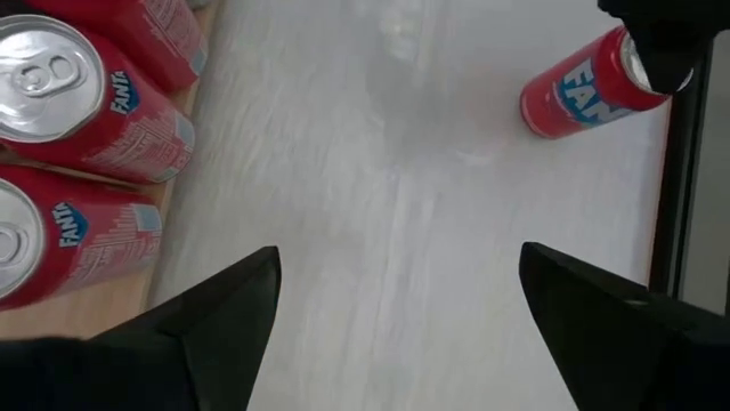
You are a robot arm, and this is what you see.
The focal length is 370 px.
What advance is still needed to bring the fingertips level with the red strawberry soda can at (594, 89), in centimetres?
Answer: 19.4cm
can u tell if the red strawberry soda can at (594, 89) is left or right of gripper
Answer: Right
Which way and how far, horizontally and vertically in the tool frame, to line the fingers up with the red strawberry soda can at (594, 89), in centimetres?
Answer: Right: 16.3cm, then up: 4.0cm
